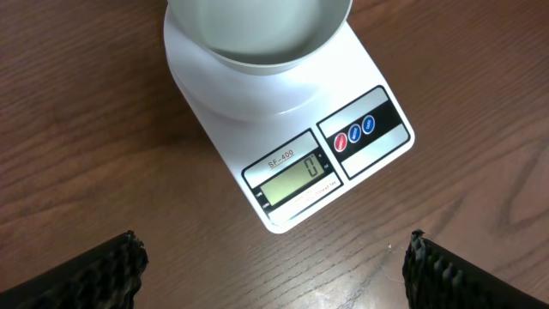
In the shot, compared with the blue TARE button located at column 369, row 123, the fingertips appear lower.
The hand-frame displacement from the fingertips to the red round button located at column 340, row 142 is 5 cm to the right, 2 cm down and 14 cm forward.
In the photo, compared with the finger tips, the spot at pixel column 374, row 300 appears lower.
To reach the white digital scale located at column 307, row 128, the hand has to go right.
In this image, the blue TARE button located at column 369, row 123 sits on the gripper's right.
